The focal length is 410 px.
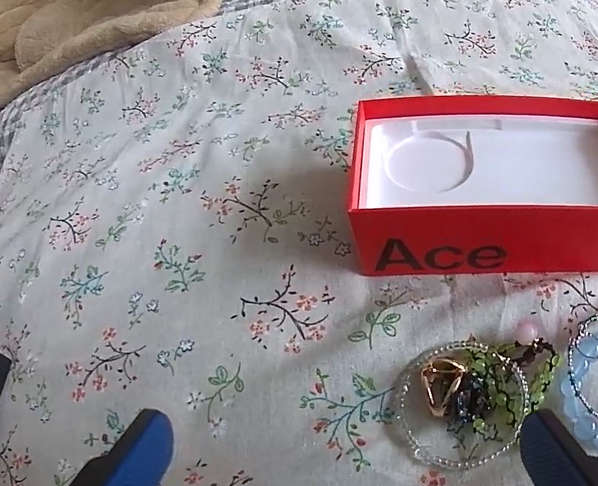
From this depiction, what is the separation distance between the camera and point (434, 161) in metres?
0.230

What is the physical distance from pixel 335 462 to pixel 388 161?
167 millimetres

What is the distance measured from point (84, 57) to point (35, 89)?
0.131 meters

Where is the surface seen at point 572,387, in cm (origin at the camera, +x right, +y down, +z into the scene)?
(13.0, 6.6, 15.6)

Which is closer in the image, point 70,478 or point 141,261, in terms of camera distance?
point 70,478

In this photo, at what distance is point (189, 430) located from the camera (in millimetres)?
195

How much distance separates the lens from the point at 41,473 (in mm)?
189

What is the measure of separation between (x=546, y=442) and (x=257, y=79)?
0.421m

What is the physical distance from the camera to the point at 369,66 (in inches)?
15.15

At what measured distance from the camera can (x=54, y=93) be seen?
0.493m

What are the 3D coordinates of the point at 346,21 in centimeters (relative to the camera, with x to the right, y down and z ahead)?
(4.6, -24.5, 40.5)

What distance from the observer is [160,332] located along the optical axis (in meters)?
0.235

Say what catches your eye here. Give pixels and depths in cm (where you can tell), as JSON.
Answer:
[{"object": "open red box", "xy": [509, 251], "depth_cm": 19.5}, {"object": "clear bead bracelet", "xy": [462, 405]}, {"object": "bed", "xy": [241, 251], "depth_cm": 26.2}, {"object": "green beaded strand", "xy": [502, 385]}]

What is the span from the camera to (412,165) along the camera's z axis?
0.232 meters

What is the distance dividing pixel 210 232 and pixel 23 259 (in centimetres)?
19.1

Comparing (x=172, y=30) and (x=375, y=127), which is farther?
(x=172, y=30)

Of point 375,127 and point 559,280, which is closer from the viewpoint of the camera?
point 559,280

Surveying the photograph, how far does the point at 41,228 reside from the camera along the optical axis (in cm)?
32.7
